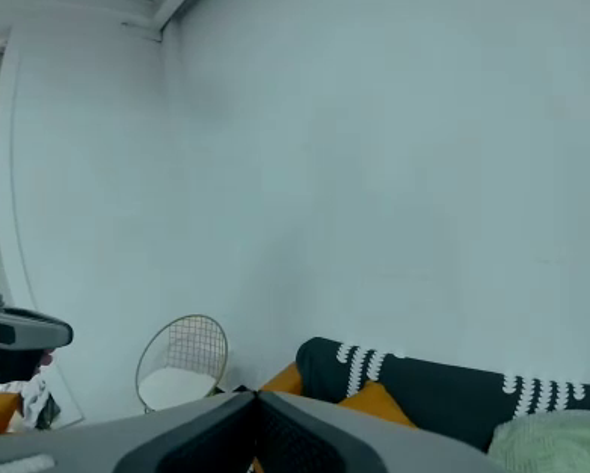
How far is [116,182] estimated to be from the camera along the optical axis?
44.90 inches

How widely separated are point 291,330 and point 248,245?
1.710 feet

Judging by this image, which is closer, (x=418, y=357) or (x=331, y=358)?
(x=418, y=357)

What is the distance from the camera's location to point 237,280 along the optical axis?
131.4 centimetres

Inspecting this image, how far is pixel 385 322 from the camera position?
0.897 metres

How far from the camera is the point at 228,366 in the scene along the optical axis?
1.476 m

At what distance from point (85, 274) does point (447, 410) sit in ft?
6.151

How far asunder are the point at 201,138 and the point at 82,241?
0.938m

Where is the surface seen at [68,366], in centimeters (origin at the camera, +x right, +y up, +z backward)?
(-129.7, -69.2, -78.8)

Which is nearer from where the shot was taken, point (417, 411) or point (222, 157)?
point (417, 411)

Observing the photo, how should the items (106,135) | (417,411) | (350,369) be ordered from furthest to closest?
(106,135), (350,369), (417,411)

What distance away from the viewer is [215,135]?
1280mm

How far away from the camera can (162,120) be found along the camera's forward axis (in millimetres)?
1366

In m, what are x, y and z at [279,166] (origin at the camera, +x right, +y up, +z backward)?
(-0.067, 0.330, -1.088)

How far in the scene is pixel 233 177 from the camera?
124.2 centimetres

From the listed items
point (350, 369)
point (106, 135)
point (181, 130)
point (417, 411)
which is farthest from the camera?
point (181, 130)

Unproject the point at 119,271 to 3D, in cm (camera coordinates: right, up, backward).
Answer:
(-103.9, -17.0, -111.6)

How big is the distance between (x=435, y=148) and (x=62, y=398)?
7.231ft

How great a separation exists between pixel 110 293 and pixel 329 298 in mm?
1246

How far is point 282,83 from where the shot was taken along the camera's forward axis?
1.025 meters

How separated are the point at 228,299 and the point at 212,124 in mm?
1089

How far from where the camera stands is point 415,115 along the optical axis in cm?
76.5

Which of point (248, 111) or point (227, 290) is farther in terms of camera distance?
point (227, 290)
